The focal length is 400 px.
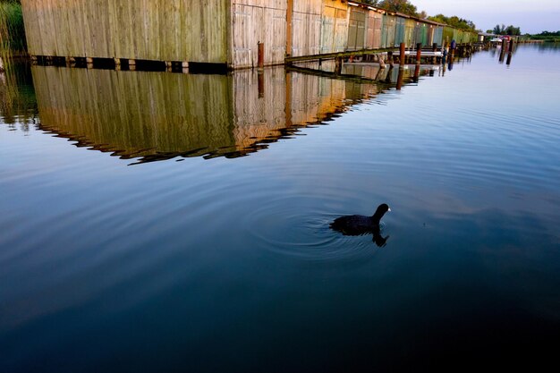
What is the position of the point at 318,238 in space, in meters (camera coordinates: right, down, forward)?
(0.47, 0.63, 4.82)

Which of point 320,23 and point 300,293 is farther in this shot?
point 320,23

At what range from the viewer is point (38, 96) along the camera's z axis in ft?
50.2

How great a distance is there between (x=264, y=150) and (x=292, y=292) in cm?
491

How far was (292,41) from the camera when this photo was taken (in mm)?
27219

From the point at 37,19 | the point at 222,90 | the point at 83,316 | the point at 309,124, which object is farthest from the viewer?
the point at 37,19

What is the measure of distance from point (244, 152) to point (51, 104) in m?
9.02

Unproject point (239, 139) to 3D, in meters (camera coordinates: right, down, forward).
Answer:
(-0.95, -1.09, 9.29)

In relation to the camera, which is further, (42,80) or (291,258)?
(42,80)

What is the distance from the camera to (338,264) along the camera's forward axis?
4.31 metres

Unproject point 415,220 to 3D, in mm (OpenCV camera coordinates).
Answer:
(1851, 464, 5426)

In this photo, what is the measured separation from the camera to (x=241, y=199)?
597 cm

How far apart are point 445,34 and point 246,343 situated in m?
66.5

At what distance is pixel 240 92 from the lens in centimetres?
1620

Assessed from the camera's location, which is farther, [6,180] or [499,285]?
[6,180]

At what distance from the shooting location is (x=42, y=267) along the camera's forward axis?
166 inches

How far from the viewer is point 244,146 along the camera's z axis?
8.75 m

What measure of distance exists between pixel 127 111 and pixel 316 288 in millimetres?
10019

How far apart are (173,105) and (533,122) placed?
36.0 ft

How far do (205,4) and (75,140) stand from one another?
15106 millimetres

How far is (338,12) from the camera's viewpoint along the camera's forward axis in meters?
31.8

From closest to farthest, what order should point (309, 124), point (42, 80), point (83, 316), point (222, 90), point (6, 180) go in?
1. point (83, 316)
2. point (6, 180)
3. point (309, 124)
4. point (222, 90)
5. point (42, 80)

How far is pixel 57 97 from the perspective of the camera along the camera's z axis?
48.2 ft
